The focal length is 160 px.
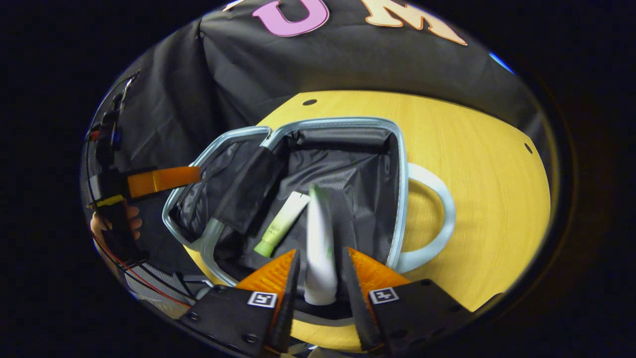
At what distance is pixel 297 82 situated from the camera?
0.542 m

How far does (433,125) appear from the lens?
30.8cm

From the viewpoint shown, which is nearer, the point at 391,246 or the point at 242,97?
the point at 391,246

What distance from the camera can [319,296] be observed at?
0.106 metres

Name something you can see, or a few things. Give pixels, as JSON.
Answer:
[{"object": "yellow wooden table", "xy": [472, 164]}, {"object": "creased black cloth wall", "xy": [238, 69]}]

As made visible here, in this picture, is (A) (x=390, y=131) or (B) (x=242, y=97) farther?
(B) (x=242, y=97)

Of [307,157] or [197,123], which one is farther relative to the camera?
[197,123]

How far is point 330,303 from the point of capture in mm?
105

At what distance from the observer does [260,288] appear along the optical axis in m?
0.071

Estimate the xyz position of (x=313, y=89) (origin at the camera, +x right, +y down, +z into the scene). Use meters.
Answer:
(-0.022, -0.449, 0.565)

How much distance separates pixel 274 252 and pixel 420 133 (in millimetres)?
410

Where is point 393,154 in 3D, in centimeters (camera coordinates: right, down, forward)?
(11.2, -4.9, 21.7)

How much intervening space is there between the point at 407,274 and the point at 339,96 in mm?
613

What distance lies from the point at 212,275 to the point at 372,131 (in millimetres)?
463

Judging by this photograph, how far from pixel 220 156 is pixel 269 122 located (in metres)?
0.250

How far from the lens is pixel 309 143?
1.018 feet

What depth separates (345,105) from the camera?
0.450m

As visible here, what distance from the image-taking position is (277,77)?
0.529 m
